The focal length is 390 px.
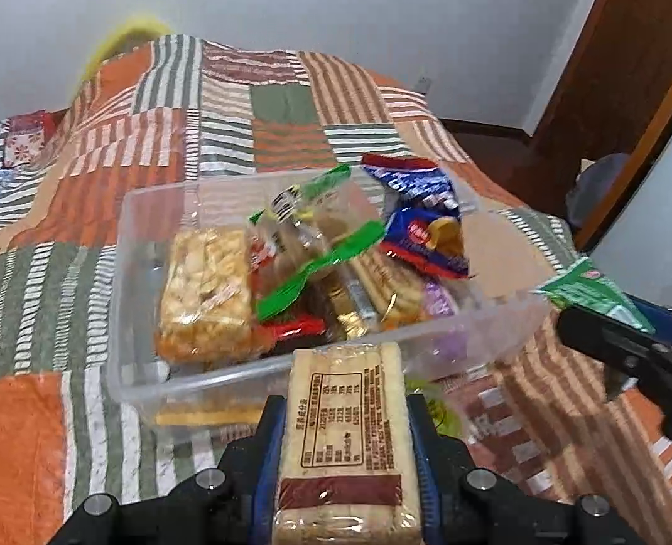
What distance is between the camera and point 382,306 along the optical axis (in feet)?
0.768

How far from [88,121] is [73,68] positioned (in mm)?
969

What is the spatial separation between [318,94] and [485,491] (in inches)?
25.89

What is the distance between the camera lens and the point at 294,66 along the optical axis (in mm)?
652

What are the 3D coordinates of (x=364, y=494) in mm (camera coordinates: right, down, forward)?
(6, 49, 75)

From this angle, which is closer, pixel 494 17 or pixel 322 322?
pixel 322 322

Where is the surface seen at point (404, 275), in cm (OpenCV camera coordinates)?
(4.3, 0.2, 24.2)

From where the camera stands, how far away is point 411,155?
55.7 cm

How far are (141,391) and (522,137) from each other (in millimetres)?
2547

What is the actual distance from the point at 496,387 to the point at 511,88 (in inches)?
85.53

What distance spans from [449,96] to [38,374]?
2.067 meters

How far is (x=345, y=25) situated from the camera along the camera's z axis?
4.476ft

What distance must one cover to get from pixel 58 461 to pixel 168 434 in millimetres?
86

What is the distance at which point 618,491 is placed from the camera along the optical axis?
0.191m

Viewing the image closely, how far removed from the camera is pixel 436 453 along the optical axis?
86 millimetres

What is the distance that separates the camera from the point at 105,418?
0.655 feet

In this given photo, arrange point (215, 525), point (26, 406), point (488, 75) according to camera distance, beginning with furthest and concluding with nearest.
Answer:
point (488, 75) → point (26, 406) → point (215, 525)

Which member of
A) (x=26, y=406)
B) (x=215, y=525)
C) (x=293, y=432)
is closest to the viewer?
(x=215, y=525)

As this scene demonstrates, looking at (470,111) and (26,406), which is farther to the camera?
(470,111)

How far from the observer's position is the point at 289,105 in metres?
0.586

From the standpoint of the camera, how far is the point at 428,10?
1389 millimetres

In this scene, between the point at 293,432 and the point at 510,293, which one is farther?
the point at 510,293

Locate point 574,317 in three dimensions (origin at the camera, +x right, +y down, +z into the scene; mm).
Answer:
(98, 17, 136)
